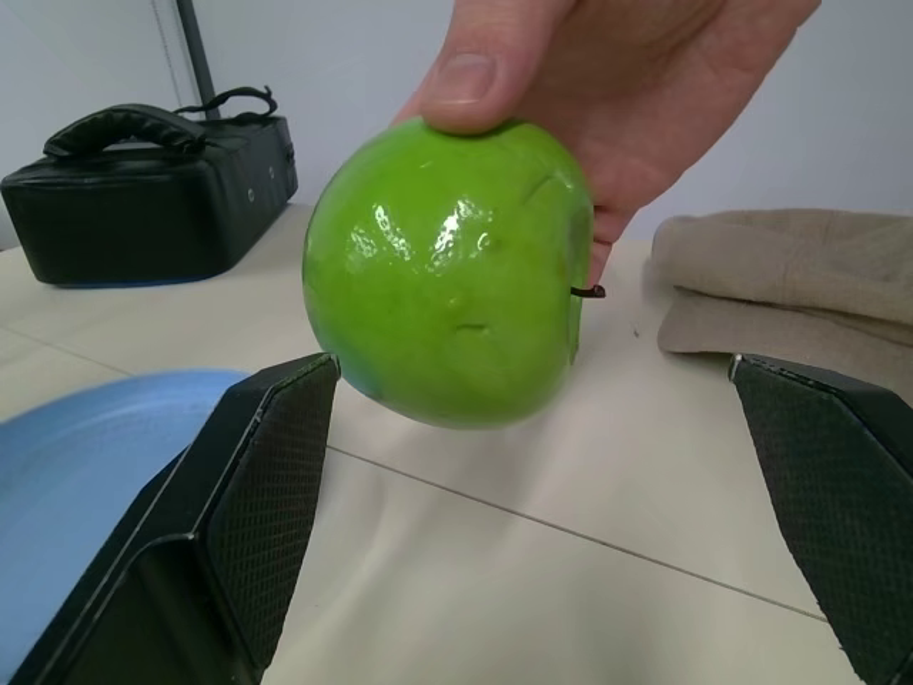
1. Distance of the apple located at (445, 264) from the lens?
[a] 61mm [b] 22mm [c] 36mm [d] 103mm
[d] 103mm
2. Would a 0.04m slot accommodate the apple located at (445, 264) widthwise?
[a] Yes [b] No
[b] No
